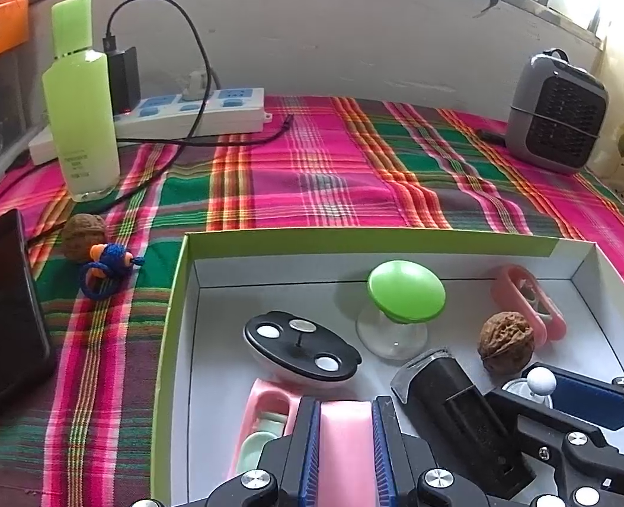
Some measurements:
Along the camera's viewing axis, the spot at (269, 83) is 48.5cm out.
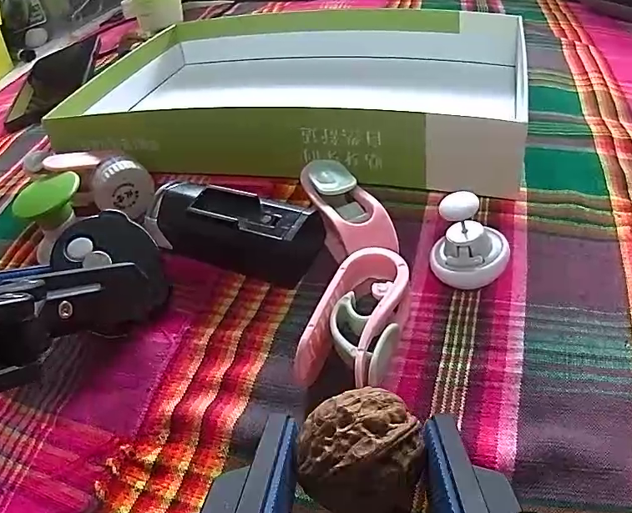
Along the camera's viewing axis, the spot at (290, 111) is 19.8cm out.
